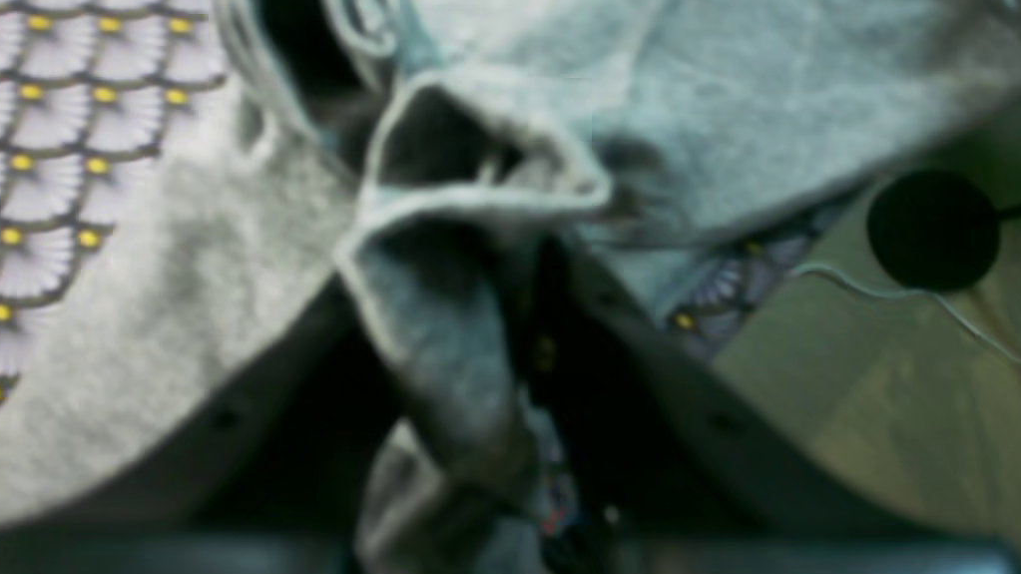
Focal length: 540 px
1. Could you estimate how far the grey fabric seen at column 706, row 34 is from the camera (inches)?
Around 7 inches.
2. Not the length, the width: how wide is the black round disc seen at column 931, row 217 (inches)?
My estimate is 9 inches.
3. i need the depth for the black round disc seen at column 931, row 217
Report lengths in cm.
Estimated at 93 centimeters.
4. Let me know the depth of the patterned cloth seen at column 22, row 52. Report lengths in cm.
It's roughly 21 centimeters from the lens.
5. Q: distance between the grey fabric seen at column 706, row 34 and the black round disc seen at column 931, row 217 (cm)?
~104 centimeters
